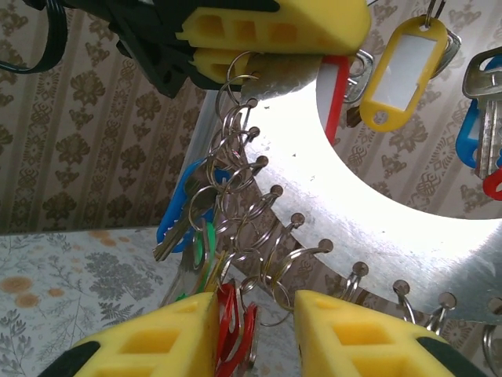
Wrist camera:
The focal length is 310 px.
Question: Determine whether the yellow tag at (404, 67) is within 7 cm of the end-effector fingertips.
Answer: No.

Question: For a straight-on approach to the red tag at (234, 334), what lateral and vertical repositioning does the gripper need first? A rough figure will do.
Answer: Left: 1 cm, down: 1 cm.

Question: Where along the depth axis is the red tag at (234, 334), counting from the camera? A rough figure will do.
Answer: 10 cm.

